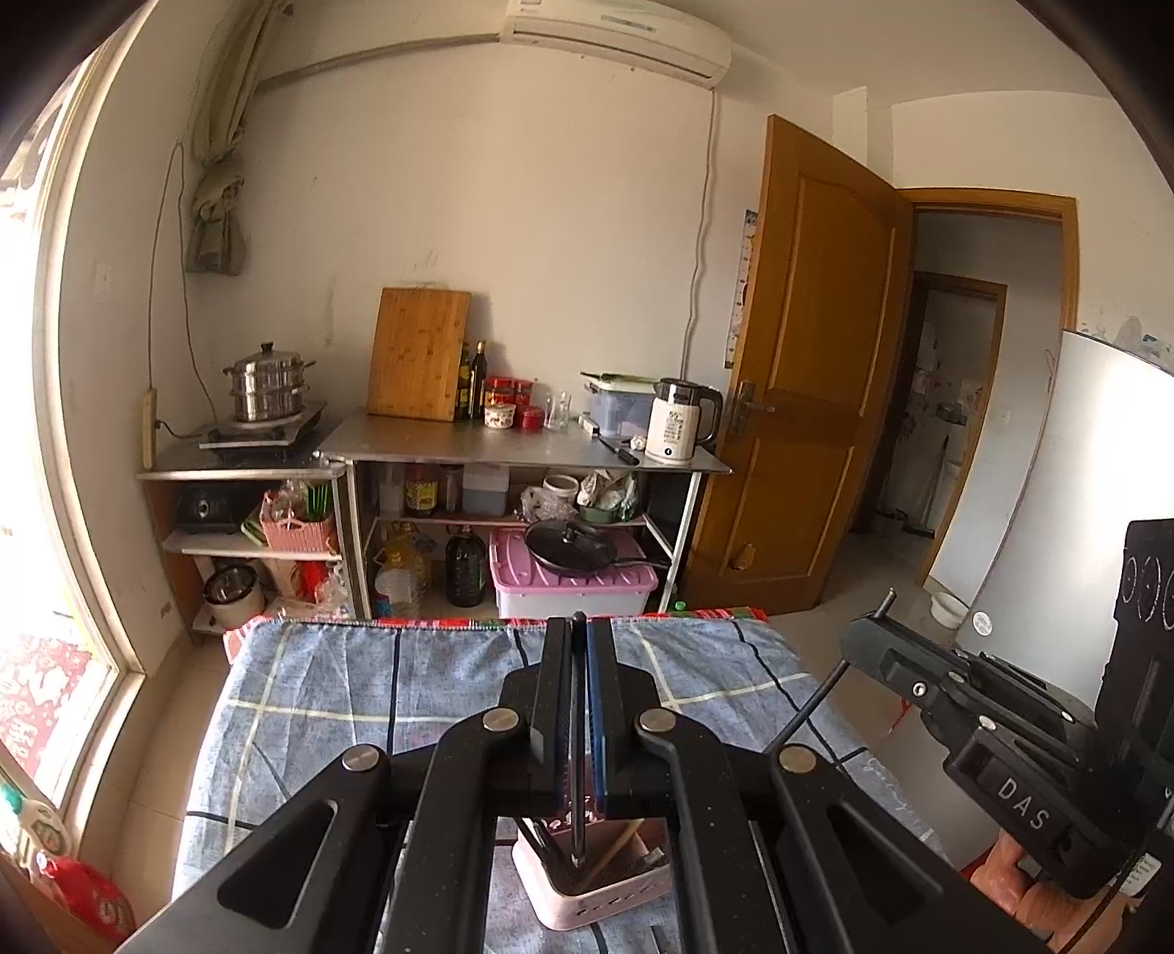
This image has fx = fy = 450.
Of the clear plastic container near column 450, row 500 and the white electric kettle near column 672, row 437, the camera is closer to the white electric kettle.
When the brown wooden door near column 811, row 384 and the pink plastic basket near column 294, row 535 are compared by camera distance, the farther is the brown wooden door.
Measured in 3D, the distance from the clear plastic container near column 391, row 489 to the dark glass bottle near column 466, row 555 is 0.368 m.
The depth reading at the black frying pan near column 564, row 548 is 1.419 m.
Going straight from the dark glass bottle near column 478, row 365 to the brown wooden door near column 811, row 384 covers 1.158 m.
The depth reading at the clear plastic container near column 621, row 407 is 1.431 m.
